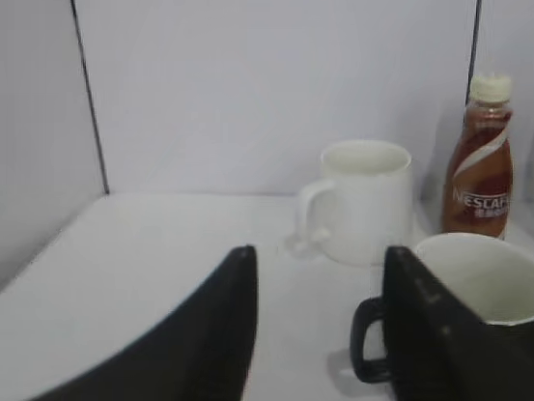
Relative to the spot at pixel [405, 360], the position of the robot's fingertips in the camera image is higher.
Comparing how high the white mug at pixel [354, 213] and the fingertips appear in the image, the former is higher.
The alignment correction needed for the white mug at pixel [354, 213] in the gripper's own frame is 0.035 m to the right and 0.120 m down.
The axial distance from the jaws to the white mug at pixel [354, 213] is 0.266 m.
